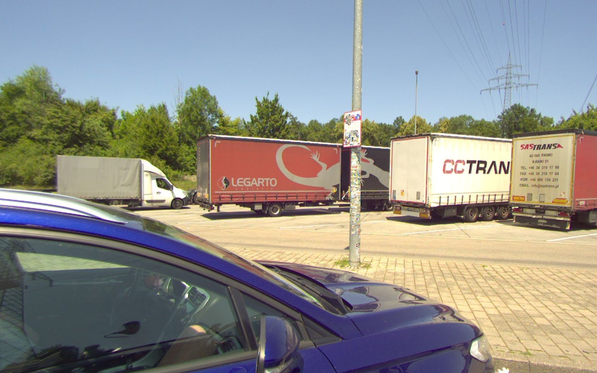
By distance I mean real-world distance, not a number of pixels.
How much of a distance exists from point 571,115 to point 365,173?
33.9 meters

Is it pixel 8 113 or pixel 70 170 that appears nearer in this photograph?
pixel 70 170

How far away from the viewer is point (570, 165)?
13843mm

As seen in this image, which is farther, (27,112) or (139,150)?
(27,112)

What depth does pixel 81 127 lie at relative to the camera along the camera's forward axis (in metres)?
38.2

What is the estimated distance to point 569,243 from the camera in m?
10.7

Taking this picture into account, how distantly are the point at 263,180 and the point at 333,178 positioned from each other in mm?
4343

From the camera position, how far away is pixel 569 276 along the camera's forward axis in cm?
575

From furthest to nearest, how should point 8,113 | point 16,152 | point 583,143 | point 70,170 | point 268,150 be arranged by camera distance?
point 8,113, point 16,152, point 70,170, point 268,150, point 583,143

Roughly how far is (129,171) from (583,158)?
23.3 metres

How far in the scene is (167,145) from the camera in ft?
123

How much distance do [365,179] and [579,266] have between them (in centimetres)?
1541

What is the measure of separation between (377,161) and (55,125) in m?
33.9

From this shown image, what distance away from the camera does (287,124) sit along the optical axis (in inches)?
1824

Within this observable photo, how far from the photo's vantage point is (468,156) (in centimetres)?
1698

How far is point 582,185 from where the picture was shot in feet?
46.9

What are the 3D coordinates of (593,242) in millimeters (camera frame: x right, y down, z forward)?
(9565, 1740, 11282)

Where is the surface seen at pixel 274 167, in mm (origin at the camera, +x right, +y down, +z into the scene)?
(-1260, -979, 19104)

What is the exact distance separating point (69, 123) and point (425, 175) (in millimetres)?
37534

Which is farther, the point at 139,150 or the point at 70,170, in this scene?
the point at 139,150

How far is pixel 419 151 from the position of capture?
1596 centimetres

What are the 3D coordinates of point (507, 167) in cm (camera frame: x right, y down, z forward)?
(939, -80, 1579)

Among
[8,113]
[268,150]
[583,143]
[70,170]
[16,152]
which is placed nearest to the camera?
[583,143]
